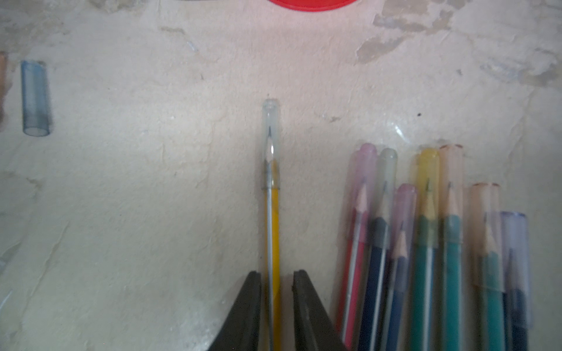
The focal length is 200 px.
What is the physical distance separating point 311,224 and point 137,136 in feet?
0.365

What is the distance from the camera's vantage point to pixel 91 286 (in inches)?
3.96

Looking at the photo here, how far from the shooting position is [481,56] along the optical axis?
4.90 inches

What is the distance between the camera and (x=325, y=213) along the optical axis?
0.105 meters

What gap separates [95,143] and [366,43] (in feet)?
0.579

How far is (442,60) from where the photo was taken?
124 millimetres

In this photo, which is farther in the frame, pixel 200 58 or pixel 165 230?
pixel 200 58

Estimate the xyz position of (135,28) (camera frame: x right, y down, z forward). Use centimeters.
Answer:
(-9.6, -9.2, 13.4)

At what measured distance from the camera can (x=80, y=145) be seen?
11.7 centimetres

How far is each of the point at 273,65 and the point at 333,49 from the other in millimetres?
40

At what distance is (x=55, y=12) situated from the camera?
0.456ft

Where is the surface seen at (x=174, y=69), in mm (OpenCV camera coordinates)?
(-66, -62, 126)

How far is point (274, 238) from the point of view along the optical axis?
0.101 metres

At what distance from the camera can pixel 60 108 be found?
0.404 ft

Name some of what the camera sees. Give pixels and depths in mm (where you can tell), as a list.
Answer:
- clear cap (271,122)
- yellow pencil (274,237): 101 mm

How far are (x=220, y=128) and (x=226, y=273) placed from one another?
0.244 ft

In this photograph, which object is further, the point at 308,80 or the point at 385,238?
the point at 308,80
